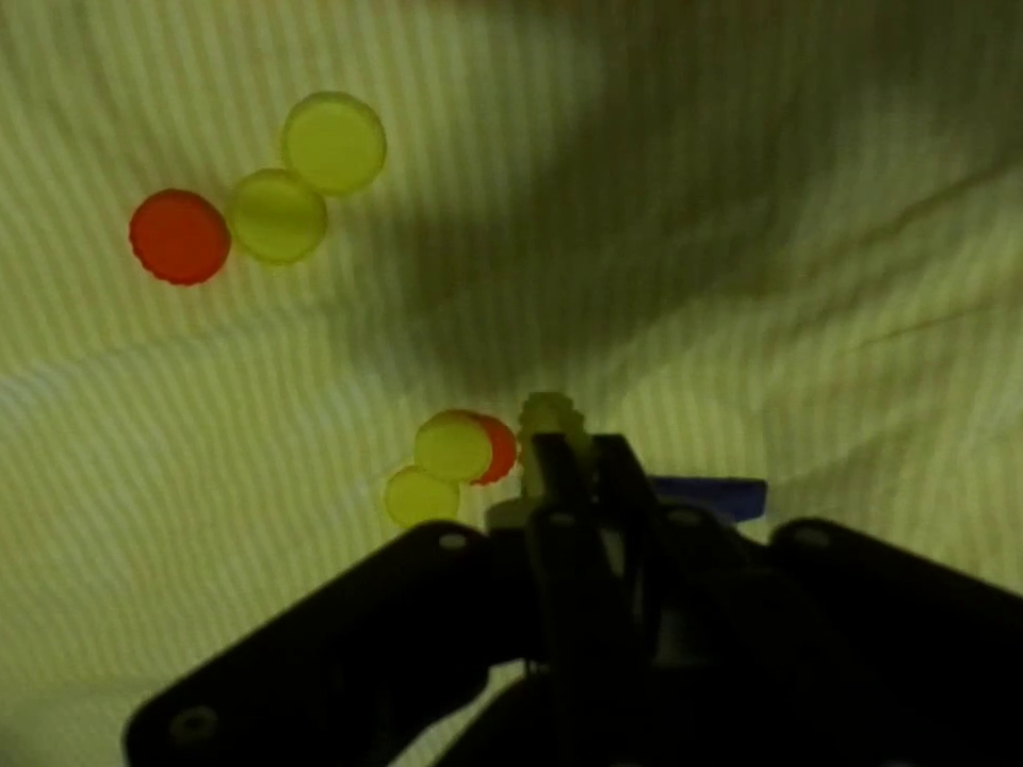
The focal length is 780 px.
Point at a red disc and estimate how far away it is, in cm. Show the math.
Pixel: (179, 235)
Opposite edges: (146, 200), (212, 275)
Apparent size = sqrt((212 - 146)^2 + (275 - 200)^2) = 100 px
Actual size: about 3.2 cm
Distance = focal length * actual size / apparent size = 780 * 3.2 / 100 = 25.0 cm
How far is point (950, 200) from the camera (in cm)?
24.2
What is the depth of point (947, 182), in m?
0.239
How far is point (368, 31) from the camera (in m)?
0.234
